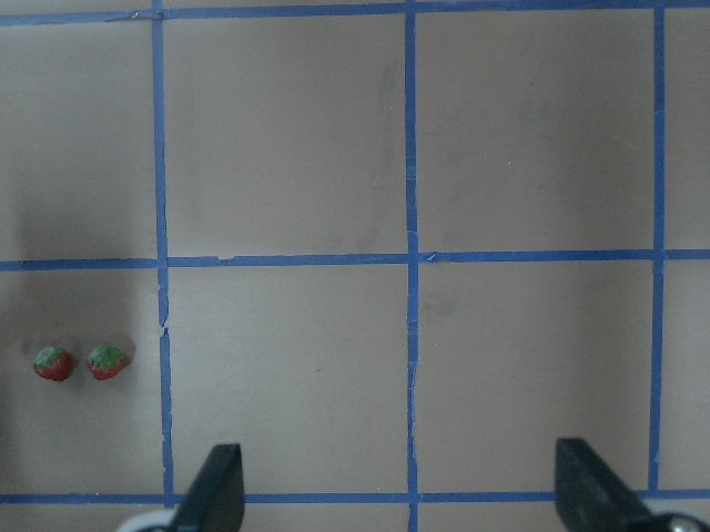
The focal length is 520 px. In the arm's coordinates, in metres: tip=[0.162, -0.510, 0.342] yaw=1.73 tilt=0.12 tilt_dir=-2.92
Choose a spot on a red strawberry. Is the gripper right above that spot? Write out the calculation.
Red strawberry: at (52, 365)
Where the gripper would land: (376, 331)
Offset right in the image ≈ -0.304 m
Offset up in the image ≈ -0.023 m
Image right, in the arm's axes = (cos(yaw), sin(yaw)) = (cos(1.73), sin(1.73)) = (-0.159, 0.987)
Image up, in the arm's axes = (-sin(yaw), cos(yaw)) = (-0.987, -0.159)
Move = offset right * image right + offset up * image up = -0.304 * (-0.159, 0.987) + (-0.023) * (-0.987, -0.159) = (0.071, -0.296) m
Target = tip + move = (0.162, -0.510) + (0.071, -0.296) = (0.233, -0.806) m
Length of the move = sqrt(0.071^2 + (-0.296)^2) = 0.304 m
Lined up (within 0.02 m)? 0.304 >= 0.02, so no
